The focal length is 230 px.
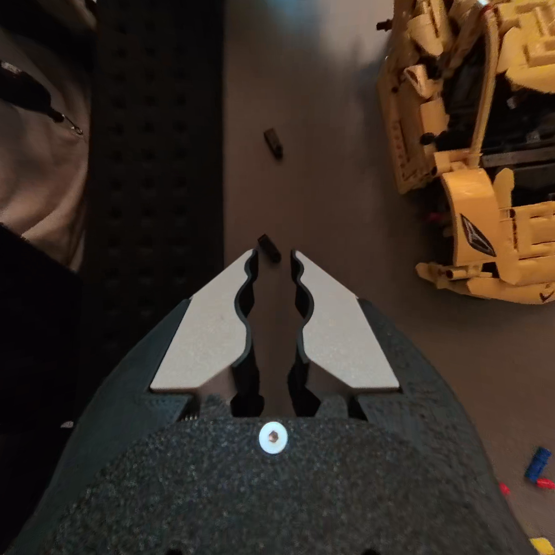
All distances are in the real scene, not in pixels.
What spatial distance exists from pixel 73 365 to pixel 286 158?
220 millimetres

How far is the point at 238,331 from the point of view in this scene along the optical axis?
0.080 meters

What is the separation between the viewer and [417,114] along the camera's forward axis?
0.503 ft

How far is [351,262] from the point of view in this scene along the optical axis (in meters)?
0.179

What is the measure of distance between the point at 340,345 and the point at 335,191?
0.477 ft

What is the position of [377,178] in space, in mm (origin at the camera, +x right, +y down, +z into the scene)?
(80, -79, 186)

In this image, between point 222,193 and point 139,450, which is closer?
point 139,450

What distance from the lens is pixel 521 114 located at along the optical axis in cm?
14.6

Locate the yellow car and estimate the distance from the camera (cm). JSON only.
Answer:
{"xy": [468, 150], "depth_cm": 14.1}

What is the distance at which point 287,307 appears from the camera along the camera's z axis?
17.6 centimetres

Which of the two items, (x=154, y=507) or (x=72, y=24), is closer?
(x=154, y=507)

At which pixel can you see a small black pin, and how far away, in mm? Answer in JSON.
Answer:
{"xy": [269, 248], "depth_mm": 177}

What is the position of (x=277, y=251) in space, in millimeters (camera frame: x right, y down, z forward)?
(0, -19, 177)

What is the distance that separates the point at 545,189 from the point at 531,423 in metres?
0.158

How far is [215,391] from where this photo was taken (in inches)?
2.57

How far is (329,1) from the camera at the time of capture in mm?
203

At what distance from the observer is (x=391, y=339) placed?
0.253 feet

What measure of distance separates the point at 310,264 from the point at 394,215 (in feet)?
0.352

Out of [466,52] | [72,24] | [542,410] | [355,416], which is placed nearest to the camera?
[355,416]
